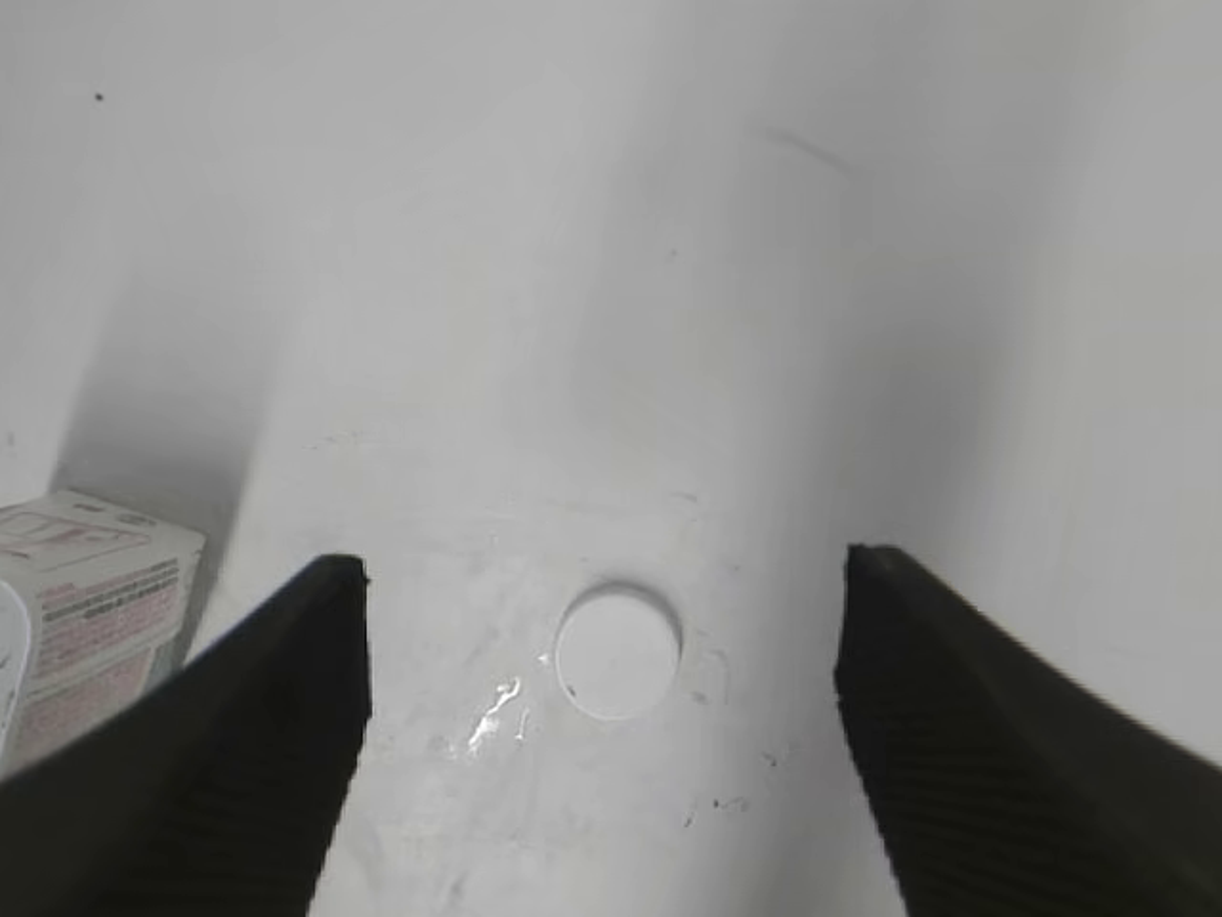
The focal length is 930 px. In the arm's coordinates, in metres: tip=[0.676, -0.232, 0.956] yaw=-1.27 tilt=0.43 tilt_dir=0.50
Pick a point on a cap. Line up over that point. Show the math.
Cap: pixel (619, 652)
Spot straight below the gripper: (644, 501)
Offset right in the picture ≈ -0.007 m
Offset up in the picture ≈ -0.047 m
Picture right, in the arm's axes = (cos(yaw), sin(yaw)) = (cos(-1.27), sin(-1.27)) = (0.296, -0.955)
Picture up, in the arm's axes = (-sin(yaw), cos(yaw)) = (0.955, 0.296)
Move = offset right · picture right + offset up · picture up = -0.007 · (0.296, -0.955) + (-0.047) · (0.955, 0.296) = (-0.047, -0.007) m
Target = tip + move = (0.676, -0.232) + (-0.047, -0.007) = (0.629, -0.239) m
Distance to move = √((-0.047)² + (-0.007)²) = 0.048 m
Lined up to begin with (within 0.02 m)? 0.048 ≥ 0.02, so no
